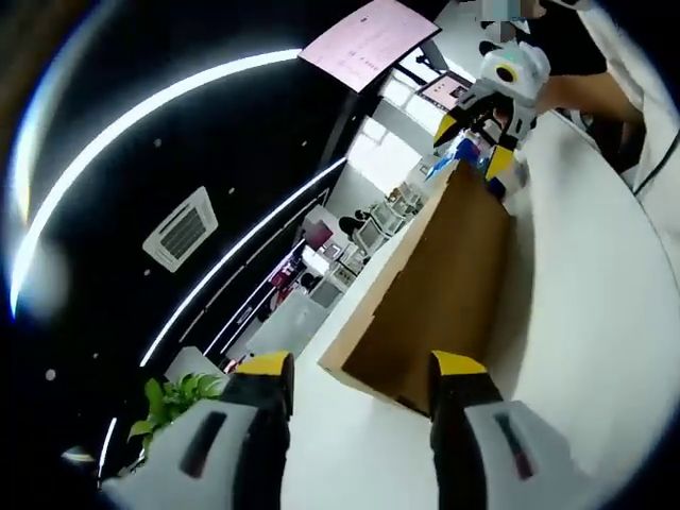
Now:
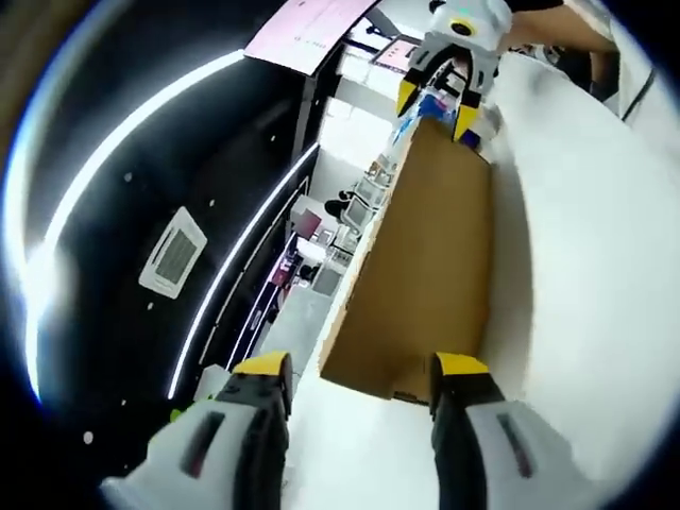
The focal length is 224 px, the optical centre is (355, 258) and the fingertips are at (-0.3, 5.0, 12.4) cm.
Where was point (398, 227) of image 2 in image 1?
[426, 257]
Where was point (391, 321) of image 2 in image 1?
[403, 337]
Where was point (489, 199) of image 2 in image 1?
[504, 248]
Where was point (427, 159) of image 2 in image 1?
[457, 204]
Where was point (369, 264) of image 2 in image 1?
[397, 281]
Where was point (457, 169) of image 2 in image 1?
[481, 217]
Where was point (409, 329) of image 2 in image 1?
[417, 343]
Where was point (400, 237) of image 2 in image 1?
[425, 265]
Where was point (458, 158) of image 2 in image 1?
[485, 206]
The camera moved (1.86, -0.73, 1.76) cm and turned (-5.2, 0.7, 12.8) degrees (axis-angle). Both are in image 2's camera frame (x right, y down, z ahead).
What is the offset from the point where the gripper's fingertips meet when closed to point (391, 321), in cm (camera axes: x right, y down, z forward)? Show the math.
Match in image 1: (403, 337)
Lens distortion: too large to triangulate
Depth: about 13.1 cm
Right of the camera = (x - centre x) * depth / focal length = (391 - 355) * 13.1 / 224 = 2.1 cm
Down from the camera = (y - centre y) * depth / focal length = (321 - 258) * 13.1 / 224 = 3.7 cm
From the fingertips = (right, down, depth) - fingertips = (2.1, 3.7, 13.1) - (-0.3, 5.0, 12.4) = (2.4, -1.3, 0.7) cm
Between the fingers? maybe
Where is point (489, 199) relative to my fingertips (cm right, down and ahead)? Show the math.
Match in image 1: (504, 248)
Lens distortion: too large to triangulate
Depth: about 21.2 cm
Right of the camera: about 14.9 cm
Down from the camera: about -6.6 cm
From the fingertips = (right, down, depth) - fingertips = (14.9, -6.6, 21.2) - (-0.3, 5.0, 12.4) = (15.2, -11.6, 8.8) cm
Between the fingers? no
